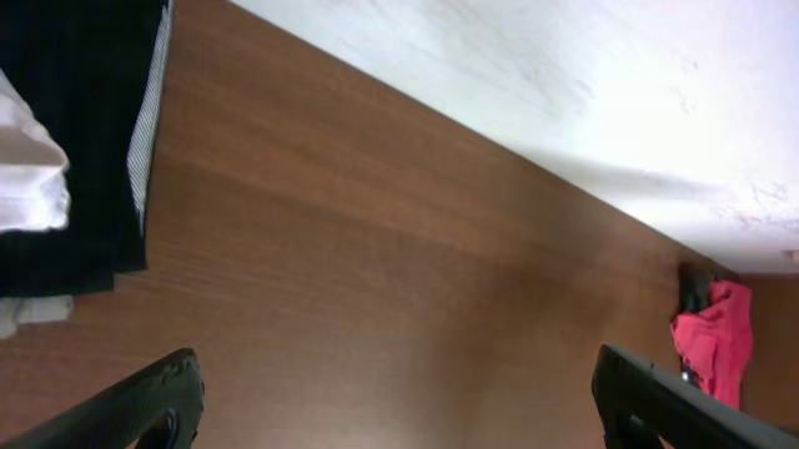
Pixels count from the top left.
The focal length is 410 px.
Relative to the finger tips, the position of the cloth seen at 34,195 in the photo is higher.
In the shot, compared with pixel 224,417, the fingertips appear higher.
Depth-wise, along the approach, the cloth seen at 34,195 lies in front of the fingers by 12.4 centimetres.
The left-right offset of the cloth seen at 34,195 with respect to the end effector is 19.1 centimetres to the left.
